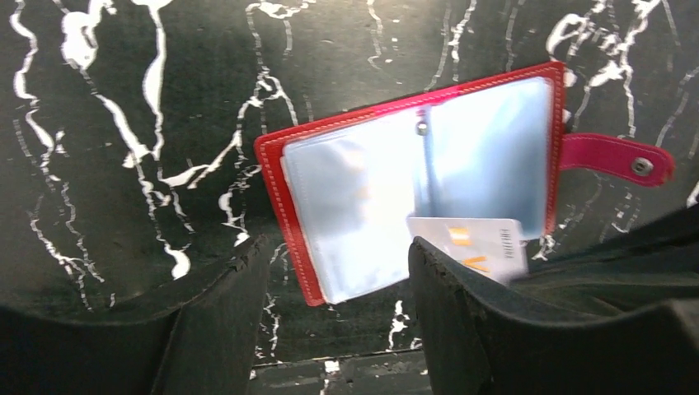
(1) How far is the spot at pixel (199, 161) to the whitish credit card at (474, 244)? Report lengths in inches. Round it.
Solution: 5
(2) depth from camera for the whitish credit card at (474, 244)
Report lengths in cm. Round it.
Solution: 17
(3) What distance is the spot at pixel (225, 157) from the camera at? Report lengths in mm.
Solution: 166
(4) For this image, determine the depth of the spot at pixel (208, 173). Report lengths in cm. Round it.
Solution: 17
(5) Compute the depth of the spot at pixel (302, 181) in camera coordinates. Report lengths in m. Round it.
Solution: 0.17
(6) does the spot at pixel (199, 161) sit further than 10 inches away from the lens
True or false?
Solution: False.
